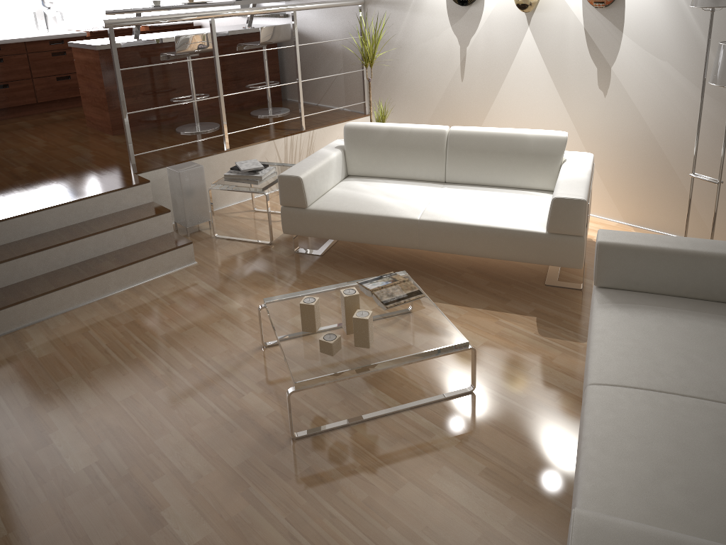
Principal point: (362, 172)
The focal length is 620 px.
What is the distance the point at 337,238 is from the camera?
3.71m

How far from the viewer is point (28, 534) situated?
2.04 meters

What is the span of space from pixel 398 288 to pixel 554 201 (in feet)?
3.07

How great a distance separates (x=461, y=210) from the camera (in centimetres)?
353

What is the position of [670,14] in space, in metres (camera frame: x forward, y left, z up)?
(3.69, -1.83, 0.94)

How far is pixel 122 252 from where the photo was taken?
3.80 m

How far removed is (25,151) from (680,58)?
4898mm

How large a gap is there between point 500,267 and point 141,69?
367 centimetres

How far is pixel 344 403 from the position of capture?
259 centimetres

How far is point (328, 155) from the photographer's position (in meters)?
4.08

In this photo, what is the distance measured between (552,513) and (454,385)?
28.0 inches

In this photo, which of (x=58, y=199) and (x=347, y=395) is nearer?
(x=347, y=395)

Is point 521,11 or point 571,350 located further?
point 521,11

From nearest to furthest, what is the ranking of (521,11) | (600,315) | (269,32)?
(600,315) → (521,11) → (269,32)

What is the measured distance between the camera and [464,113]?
5005 mm

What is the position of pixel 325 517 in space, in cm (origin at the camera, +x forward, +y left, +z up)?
(205, 12, -114)

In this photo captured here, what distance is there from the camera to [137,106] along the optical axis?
559 cm

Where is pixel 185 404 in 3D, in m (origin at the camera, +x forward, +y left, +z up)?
(2.63, 0.75, -0.98)

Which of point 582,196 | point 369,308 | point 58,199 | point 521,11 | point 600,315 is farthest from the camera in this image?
point 521,11

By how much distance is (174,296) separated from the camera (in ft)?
11.7

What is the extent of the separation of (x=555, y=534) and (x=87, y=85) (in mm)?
5203

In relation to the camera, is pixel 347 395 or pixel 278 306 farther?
pixel 278 306

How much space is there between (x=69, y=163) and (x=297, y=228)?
205cm
